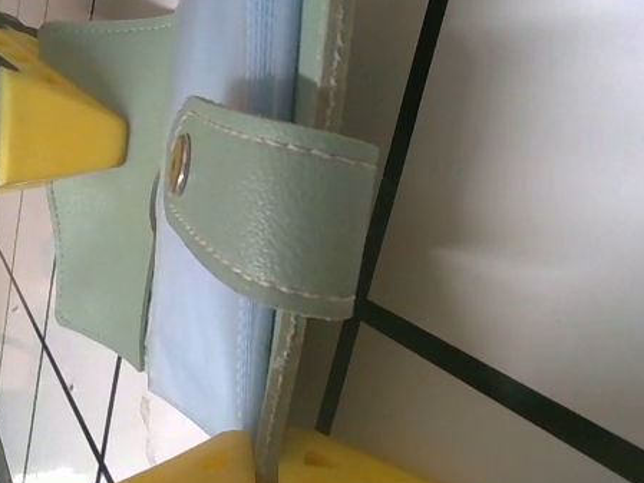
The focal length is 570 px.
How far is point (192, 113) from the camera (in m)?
0.086
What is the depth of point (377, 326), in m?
0.093
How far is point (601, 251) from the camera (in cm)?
6.4
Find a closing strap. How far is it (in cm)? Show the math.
Position in the image: (267, 198)
Edge pixels: (243, 292), (288, 123)
Span in the image = √((288 − 243)² + (292 − 123)²) = 175 px
Actual span ≈ 2.3 cm
Depth = focal length × actual span / span in the image = 570 × 2.3 / 175 = 7.5 cm
